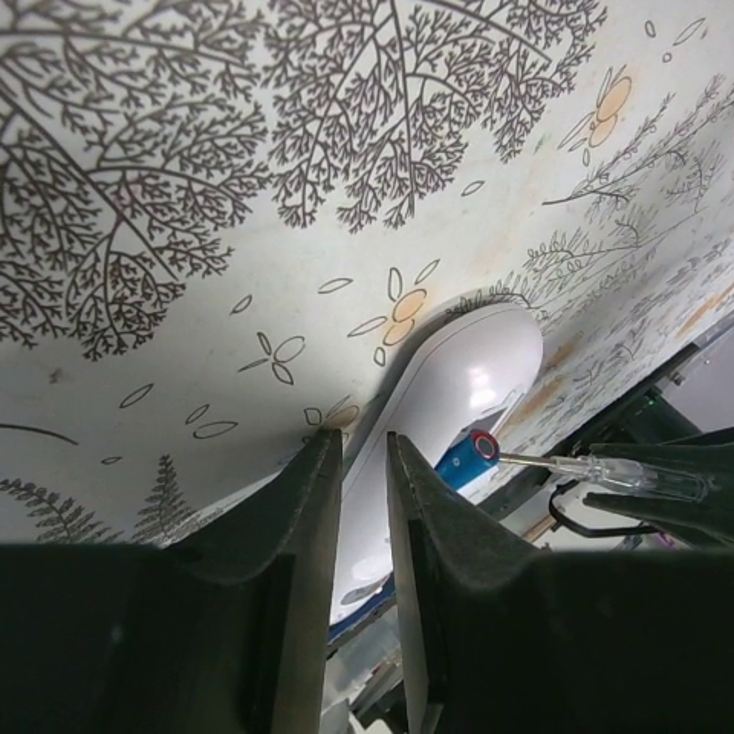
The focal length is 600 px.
Is the gripper to the left of the blue battery in the image?

yes

